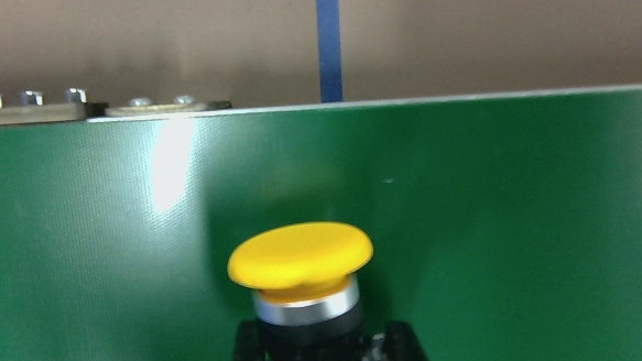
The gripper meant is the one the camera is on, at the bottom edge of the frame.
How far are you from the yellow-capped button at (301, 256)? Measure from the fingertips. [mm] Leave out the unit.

39

